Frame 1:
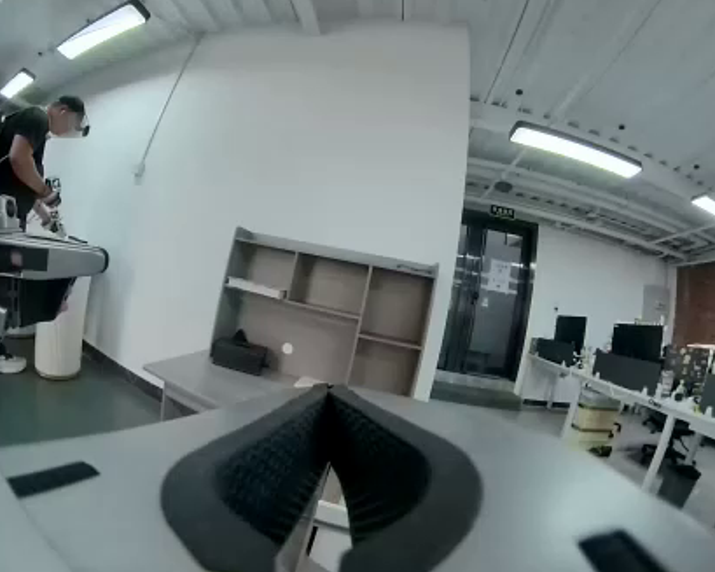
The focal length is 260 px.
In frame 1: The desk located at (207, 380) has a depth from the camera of 0.840 m.
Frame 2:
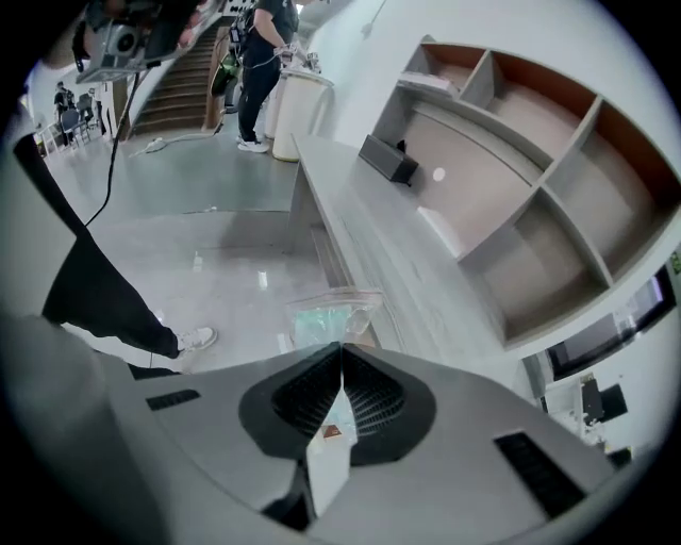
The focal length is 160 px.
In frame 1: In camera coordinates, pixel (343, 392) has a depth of 0.105 m.
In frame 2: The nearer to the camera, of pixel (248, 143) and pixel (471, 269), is pixel (471, 269).
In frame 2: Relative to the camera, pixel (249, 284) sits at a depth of 0.812 m.
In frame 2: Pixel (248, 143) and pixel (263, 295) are 1.381 m apart.
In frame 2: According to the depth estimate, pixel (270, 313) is 0.768 m from the camera.
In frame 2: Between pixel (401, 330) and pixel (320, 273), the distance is 0.867 m.
